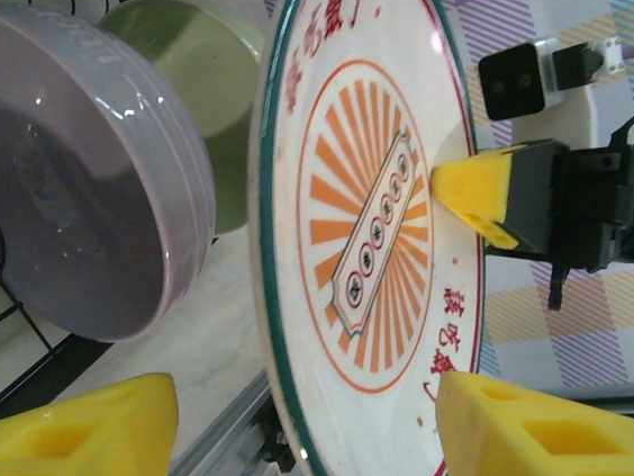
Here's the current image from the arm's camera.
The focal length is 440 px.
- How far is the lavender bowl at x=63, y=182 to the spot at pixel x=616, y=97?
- Around 26.5 inches, point to point.
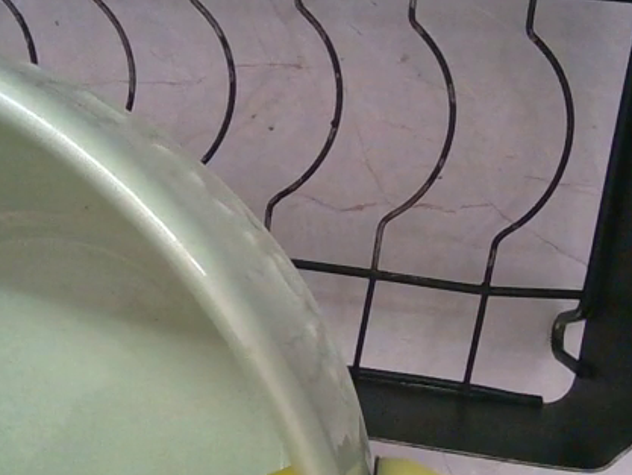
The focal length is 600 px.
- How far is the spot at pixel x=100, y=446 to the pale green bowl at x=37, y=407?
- Around 0.7 inches, point to point.
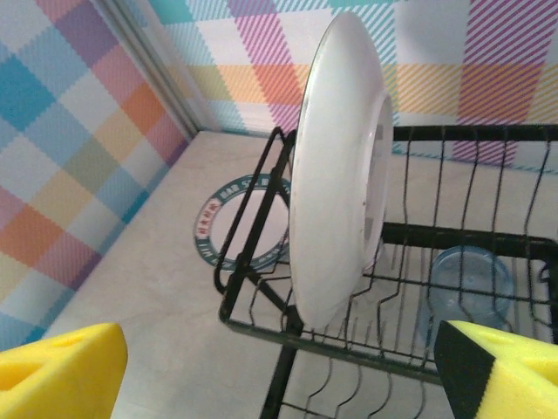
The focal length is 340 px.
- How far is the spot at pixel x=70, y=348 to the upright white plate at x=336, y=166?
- Around 5.0 inches, point to point.
